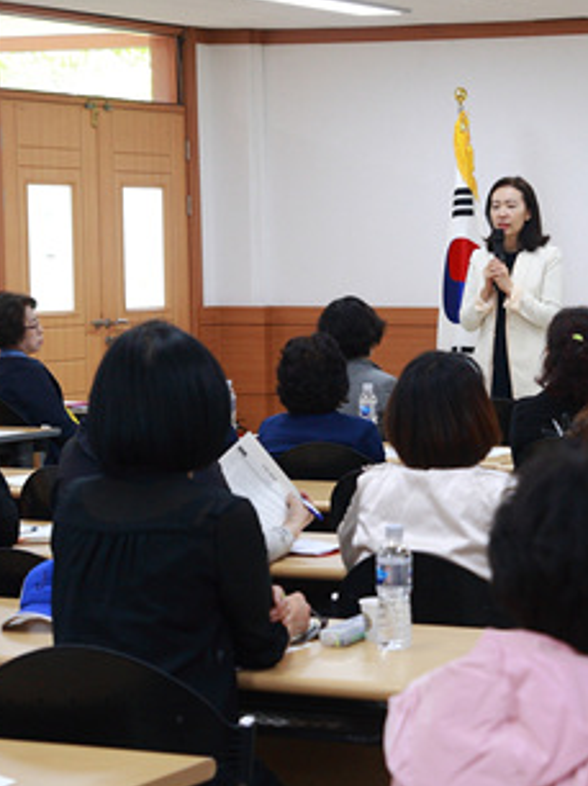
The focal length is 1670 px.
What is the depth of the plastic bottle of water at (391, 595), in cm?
331.8
